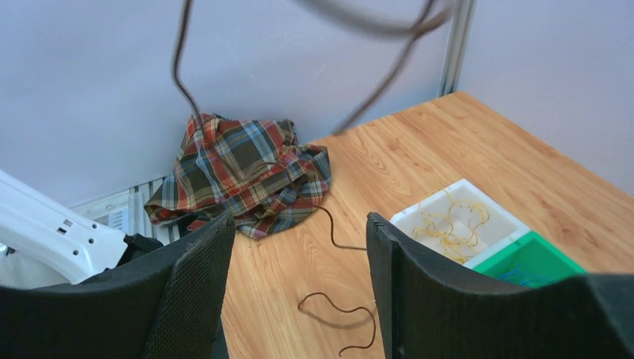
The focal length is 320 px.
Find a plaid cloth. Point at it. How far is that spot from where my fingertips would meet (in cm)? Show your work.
Where the fingertips would meet: pixel (301, 220), depth ≈ 14.9 cm
Plaid cloth: pixel (205, 188), depth ≈ 56.9 cm
Ahead = object depth − fingertip depth = 56.9 − 14.9 = 42.0 cm
Right of the fingertips ≈ -18.6 cm
Down from the fingertips ≈ 0.0 cm
Straight-line distance = √(ahead² + right² + down²) = √(42.0² + (-18.6)² + 0.0²) = 45.9 cm
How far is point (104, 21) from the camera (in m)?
0.486
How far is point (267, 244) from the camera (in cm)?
55.6
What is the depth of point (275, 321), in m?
0.459
